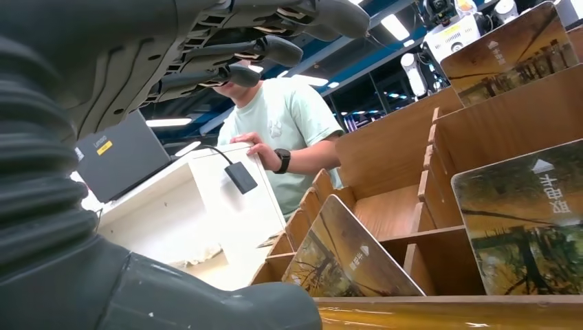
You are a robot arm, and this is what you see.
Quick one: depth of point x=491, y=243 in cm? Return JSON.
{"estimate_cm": 8.5}
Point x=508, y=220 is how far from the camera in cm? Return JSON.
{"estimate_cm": 8.3}
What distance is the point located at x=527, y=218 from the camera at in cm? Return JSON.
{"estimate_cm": 8.1}
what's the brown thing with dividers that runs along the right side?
it's a wooden rack or tray with compartments.
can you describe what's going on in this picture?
a black robot hand reaches in from the left, near a wooden holder split into compartments with picture-printed cards in it. behind it, a person stands with a hand on a white cabinet. it looks like a big indoor space with bright strip lights on the ceiling.
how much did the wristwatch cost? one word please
unknown
